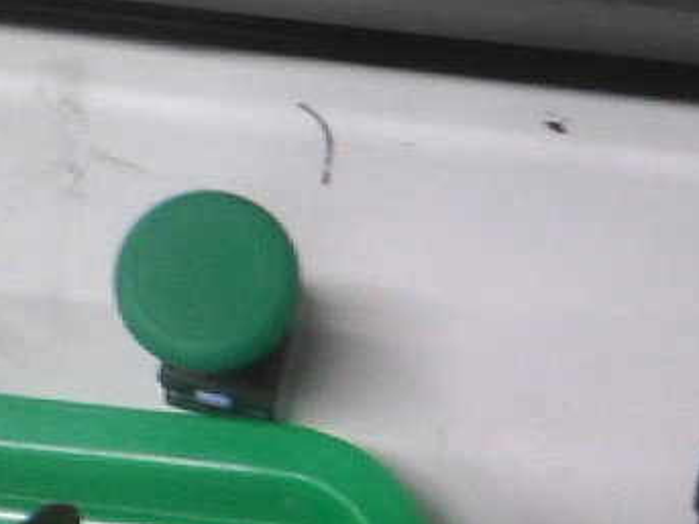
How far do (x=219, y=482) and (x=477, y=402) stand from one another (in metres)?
0.076

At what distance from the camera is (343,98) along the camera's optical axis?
305mm

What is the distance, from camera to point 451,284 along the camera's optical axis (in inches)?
11.18

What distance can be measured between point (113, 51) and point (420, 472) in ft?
0.508

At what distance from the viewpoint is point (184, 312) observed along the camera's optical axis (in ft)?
0.663

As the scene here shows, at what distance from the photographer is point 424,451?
26.7 cm

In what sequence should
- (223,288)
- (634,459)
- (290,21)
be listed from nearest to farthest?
1. (223,288)
2. (634,459)
3. (290,21)

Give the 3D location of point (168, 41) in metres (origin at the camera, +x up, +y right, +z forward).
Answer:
(0.067, -0.055, 0.310)

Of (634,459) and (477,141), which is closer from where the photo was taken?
(634,459)

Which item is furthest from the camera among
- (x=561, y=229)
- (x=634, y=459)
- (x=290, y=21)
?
(x=290, y=21)

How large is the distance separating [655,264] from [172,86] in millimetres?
151

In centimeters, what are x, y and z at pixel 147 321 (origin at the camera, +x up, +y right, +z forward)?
(-1.2, -4.0, 20.2)

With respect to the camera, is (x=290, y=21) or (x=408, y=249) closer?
(x=408, y=249)

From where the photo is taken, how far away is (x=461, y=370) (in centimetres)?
27.5

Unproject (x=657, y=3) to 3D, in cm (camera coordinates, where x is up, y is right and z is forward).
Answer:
(6.3, 7.6, 24.8)

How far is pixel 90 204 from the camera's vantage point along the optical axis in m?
0.287

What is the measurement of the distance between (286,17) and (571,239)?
0.354 ft

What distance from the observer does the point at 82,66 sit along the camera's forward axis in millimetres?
305

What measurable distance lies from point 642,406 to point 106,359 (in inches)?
5.76

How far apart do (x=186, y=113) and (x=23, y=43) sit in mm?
54

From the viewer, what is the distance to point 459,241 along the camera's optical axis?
28.9 centimetres

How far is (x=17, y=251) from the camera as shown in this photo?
0.280 m

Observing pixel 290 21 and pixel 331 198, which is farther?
pixel 290 21
